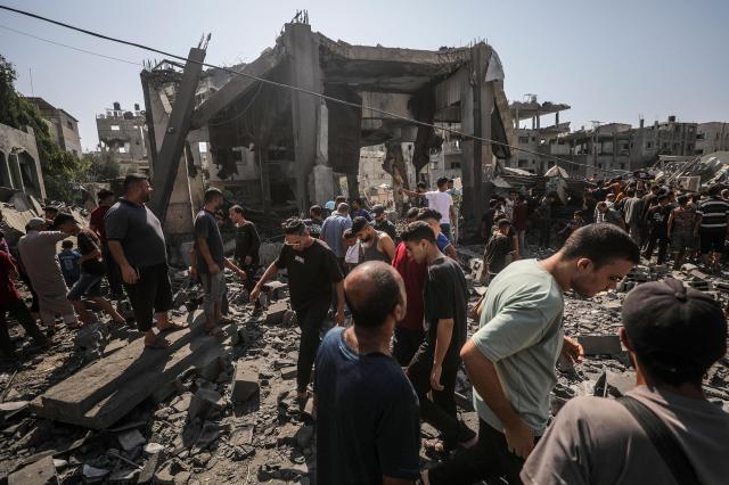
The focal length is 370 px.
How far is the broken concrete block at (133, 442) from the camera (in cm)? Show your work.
Edge pixels: (121, 447), (142, 433)
Real size: about 22.2 cm
Size in pixels = sqrt((142 - 121)^2 + (447 - 433)^2) = 25 px
Depth = focal length * real size / size in pixels = 370 * 22.2 / 25 = 328.6 cm
